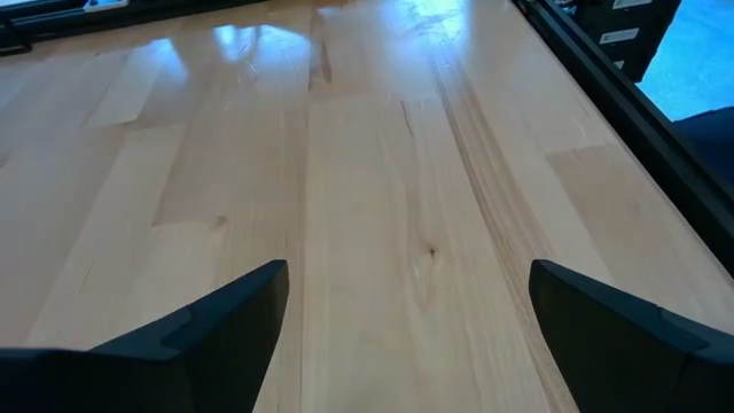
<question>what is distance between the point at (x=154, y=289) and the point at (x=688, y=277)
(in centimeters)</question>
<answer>25.0</answer>
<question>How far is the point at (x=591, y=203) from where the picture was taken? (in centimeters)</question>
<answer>18.8</answer>
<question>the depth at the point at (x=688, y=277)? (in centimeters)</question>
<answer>15.8</answer>
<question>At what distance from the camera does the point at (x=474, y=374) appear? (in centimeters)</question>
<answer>14.5</answer>
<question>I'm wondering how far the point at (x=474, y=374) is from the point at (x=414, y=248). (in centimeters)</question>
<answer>6.3</answer>
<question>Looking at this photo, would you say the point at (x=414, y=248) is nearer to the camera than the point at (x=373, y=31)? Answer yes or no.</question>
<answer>yes</answer>
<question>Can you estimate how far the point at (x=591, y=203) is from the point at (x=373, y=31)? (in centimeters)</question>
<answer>23.6</answer>
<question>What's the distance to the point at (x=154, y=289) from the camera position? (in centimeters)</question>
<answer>18.9</answer>
